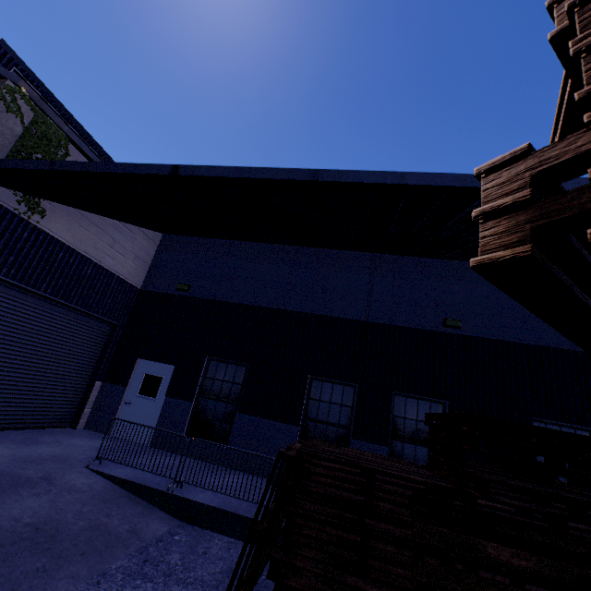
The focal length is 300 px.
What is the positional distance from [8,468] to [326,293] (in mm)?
8479

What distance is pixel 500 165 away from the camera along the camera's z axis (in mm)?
1040

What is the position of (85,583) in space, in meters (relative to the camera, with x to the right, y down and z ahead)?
(-2.52, 3.45, 3.55)

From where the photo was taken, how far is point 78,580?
356cm

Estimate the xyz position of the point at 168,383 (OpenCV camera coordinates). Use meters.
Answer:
(-4.25, 2.95, 9.88)

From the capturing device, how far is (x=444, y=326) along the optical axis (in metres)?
8.99

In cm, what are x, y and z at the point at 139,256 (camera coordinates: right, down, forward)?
(-587, -148, 1115)

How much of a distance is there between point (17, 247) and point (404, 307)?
35.0 ft

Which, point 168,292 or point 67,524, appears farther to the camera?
point 168,292

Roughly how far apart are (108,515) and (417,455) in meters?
7.21

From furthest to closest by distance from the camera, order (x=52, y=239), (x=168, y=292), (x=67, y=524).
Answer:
(x=168, y=292) → (x=52, y=239) → (x=67, y=524)

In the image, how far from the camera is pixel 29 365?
8.00 meters

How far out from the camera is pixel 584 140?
0.85 metres

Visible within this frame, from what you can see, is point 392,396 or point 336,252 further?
point 336,252

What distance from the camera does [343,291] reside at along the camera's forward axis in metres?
10.0

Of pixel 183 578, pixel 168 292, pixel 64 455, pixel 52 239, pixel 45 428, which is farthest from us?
pixel 168 292

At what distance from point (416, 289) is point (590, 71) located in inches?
367

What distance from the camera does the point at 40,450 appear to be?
6.70 metres

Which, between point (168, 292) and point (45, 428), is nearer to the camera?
point (45, 428)

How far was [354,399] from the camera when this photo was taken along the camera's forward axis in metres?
8.84

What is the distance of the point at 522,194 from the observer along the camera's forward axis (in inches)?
36.6

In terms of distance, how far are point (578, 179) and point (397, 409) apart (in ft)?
22.6

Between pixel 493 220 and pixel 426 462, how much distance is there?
891 cm
